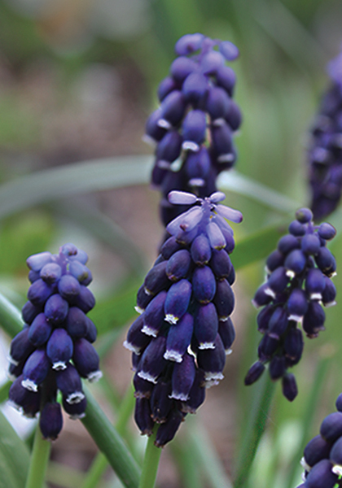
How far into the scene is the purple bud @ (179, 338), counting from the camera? about 4.7 inches
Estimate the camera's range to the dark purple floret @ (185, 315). about 4.8 inches
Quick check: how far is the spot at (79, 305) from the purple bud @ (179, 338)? about 0.8 inches
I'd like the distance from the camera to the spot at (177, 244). about 4.7 inches
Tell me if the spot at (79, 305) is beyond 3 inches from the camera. yes
